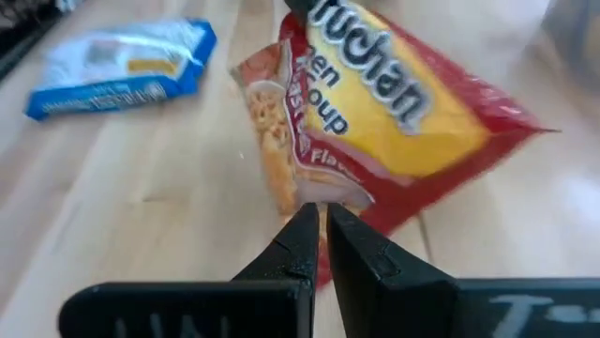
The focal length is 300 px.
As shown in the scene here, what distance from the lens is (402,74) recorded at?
0.346 ft

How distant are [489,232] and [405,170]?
82 mm

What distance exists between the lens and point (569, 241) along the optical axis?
5.81 inches

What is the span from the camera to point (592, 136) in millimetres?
184

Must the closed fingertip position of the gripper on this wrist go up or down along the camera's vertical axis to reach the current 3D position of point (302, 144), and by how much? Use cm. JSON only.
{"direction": "up", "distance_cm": 2.9}

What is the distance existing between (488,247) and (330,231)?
0.341 ft

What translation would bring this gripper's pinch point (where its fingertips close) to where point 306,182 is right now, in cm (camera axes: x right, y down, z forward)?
(-0.7, -1.2, 3.0)

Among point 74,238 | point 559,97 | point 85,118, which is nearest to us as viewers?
point 74,238

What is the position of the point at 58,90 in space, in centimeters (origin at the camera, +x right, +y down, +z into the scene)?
(-19.2, -6.2, 24.2)

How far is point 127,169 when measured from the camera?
0.691 feet

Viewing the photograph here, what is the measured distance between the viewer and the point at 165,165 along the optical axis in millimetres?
209

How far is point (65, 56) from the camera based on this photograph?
9.93 inches

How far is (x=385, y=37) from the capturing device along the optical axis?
4.27 inches

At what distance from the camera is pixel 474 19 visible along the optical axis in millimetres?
277

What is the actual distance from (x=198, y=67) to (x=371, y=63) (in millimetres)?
198

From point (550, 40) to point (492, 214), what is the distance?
0.596 ft

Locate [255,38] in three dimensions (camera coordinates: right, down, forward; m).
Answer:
(-0.042, -0.129, 0.301)

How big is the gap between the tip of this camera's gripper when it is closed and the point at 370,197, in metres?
0.02

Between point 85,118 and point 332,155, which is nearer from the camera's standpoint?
point 332,155

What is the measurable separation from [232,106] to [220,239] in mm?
113

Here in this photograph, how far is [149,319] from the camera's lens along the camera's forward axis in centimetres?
3.5

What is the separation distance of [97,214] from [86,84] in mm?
116

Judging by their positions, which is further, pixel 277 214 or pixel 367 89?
pixel 277 214

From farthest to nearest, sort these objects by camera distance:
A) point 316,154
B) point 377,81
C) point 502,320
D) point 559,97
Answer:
point 559,97 → point 316,154 → point 377,81 → point 502,320

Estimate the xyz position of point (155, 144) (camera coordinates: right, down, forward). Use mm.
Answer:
(-105, -18, 223)

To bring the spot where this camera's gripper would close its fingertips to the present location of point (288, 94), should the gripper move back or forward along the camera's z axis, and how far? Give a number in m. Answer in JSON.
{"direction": "forward", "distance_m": 0.040}

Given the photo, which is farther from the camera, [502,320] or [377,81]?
[377,81]
